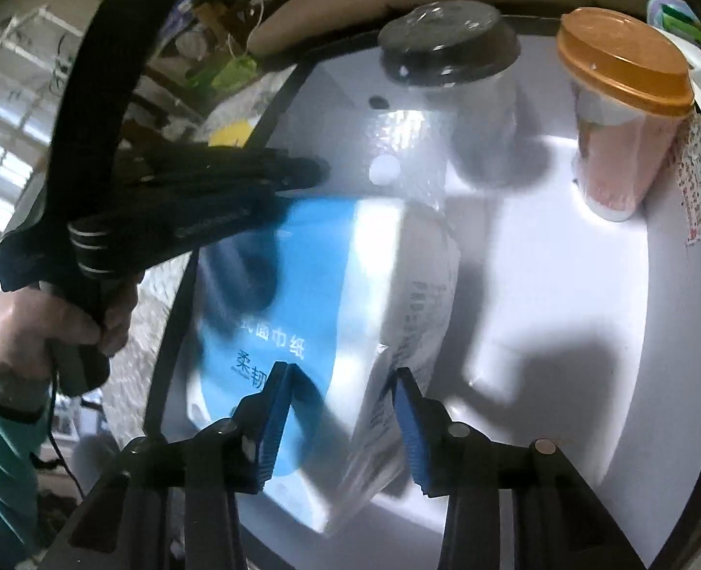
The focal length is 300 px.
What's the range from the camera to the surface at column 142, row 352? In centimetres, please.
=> Around 42.0 centimetres.
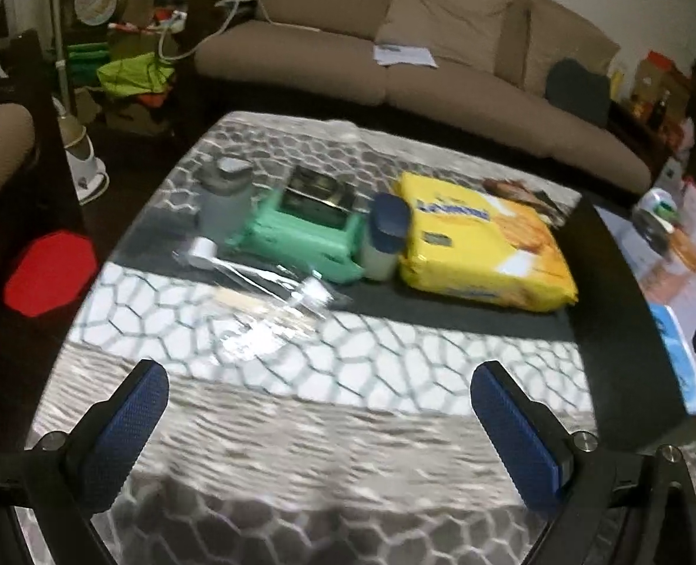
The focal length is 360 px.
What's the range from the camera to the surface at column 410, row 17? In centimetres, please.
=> Around 115.7 centimetres.
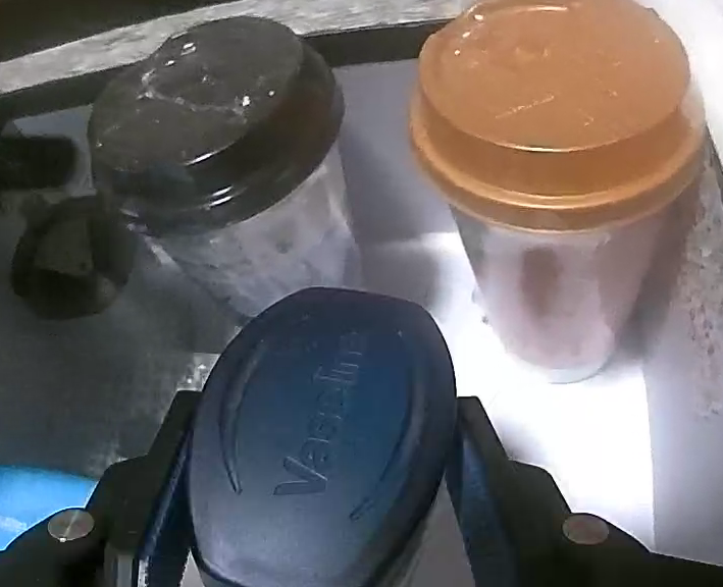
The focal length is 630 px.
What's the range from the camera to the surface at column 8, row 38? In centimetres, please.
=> Around 101.0 centimetres.
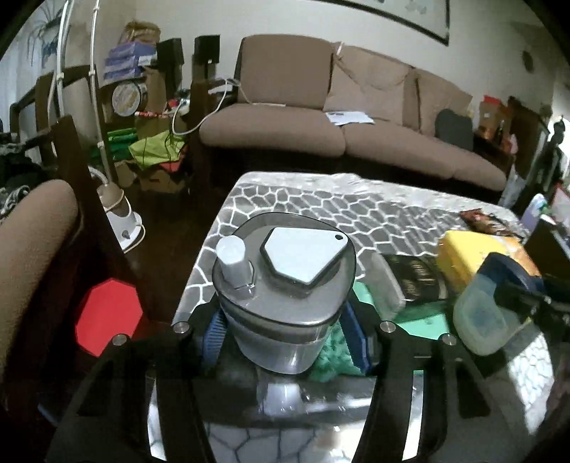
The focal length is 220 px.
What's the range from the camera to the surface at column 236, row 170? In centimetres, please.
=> Around 93.5 centimetres.
